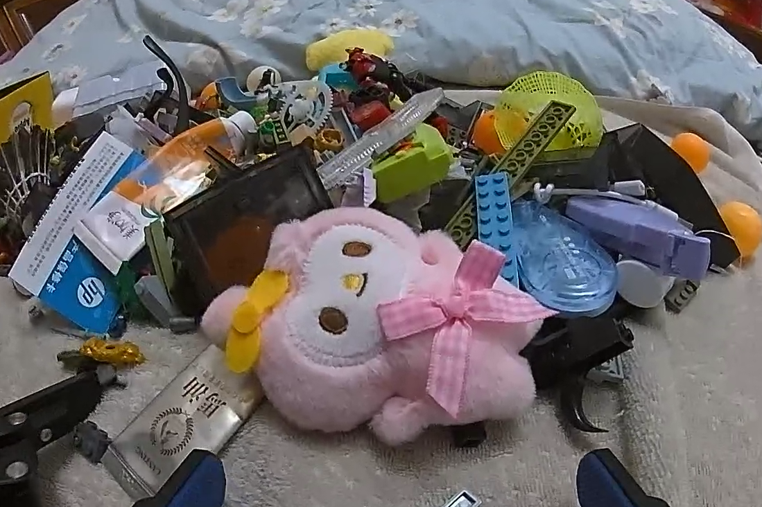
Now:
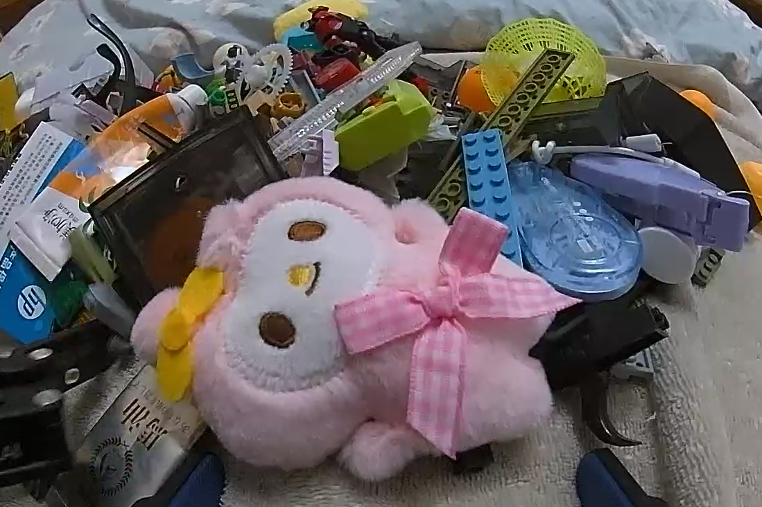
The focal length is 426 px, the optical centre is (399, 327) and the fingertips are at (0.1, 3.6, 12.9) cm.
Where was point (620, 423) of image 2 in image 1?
[593, 417]
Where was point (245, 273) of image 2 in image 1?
[307, 277]
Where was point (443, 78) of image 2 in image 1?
[460, 117]
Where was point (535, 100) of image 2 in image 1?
[539, 147]
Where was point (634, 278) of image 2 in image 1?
[610, 301]
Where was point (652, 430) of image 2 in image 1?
[620, 424]
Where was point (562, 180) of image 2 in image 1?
[557, 218]
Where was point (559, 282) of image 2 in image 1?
[547, 301]
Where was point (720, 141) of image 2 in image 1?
[698, 186]
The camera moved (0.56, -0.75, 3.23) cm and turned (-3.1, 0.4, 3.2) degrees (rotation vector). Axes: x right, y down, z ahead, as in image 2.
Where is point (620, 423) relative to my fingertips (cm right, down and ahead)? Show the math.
In image 1: (593, 417)
Lens distortion: noticeable, but triangulation still works here
Without the rotation = (593, 417) rotated by (3.1, -0.4, -3.2) degrees = (592, 382)
Disparity in y = 382 - 423 = -41 px
Pixels from centre = 382 - 327 = 55 px
Depth = (focal length * move down - pixels from centre * move ahead) / disparity = (426 * (-0.75) - 55 * 3.23) / (-41) = (-319.5 - 177.65) / (-41) = -497.15 / (-41) = 12.1 cm
Right of the camera ≈ 7.1 cm
Down from the camera ≈ 3.1 cm
Offset = (right, down, depth) - fingertips = (7.1, 3.1, 12.1) - (0.1, 3.6, 12.9) = (7.0, -0.5, -0.8) cm
Between the fingers? no
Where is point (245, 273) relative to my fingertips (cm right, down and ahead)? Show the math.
In image 1: (307, 277)
Lens distortion: too large to triangulate
Depth by eye ≈ 9.3 cm
Right of the camera = (x - centre x) * depth / focal length = (245 - 399) * 9.3 / 426 = -3.4 cm
Down from the camera = (y - centre y) * depth / focal length = (273 - 327) * 9.3 / 426 = -1.2 cm
Offset = (right, down, depth) - fingertips = (-3.4, -1.2, 9.3) - (0.1, 3.6, 12.9) = (-3.5, -4.8, -3.6) cm
Between the fingers? no
